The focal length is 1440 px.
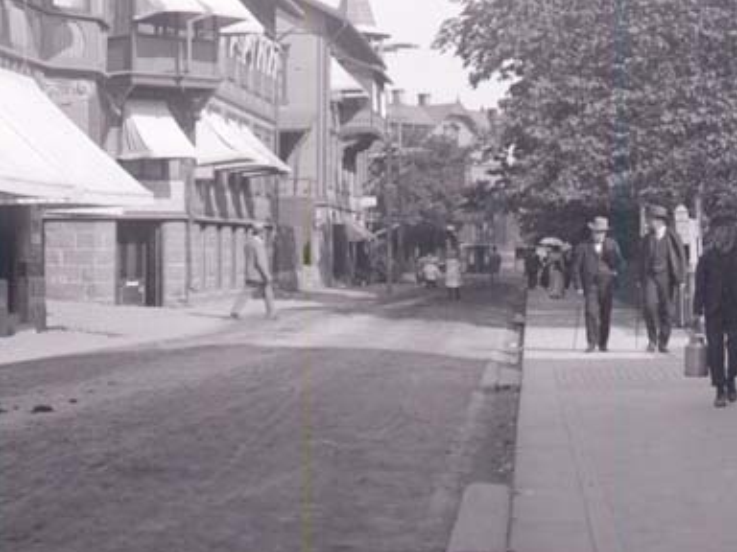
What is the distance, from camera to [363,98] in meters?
63.8

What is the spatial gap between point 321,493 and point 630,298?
30.8 metres

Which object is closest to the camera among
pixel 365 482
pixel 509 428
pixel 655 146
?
pixel 365 482

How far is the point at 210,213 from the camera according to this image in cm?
3833

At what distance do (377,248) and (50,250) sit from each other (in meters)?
37.5

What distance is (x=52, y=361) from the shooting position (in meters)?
18.0

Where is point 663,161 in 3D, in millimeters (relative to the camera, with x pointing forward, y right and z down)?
(23818, 4901, -1899)

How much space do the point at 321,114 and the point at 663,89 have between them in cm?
3344

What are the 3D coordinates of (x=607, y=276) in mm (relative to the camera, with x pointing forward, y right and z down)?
(18430, 3065, 12)

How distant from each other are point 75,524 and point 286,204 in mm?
44755

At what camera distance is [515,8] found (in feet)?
114

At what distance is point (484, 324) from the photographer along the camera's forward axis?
90.4 ft

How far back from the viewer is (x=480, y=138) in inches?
1548

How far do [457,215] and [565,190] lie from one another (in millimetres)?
44848

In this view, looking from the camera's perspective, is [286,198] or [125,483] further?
[286,198]

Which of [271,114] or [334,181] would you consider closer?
[271,114]

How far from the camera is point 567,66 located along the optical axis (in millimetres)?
29194

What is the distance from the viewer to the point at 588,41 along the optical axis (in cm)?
2812

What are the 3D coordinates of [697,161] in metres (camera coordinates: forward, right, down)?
(23.24, 5.35, -1.85)

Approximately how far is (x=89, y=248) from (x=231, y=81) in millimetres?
10270

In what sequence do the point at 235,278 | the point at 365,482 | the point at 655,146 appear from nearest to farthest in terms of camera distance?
1. the point at 365,482
2. the point at 655,146
3. the point at 235,278

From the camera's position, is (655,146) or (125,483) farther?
(655,146)

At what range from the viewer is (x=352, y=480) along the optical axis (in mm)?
8544
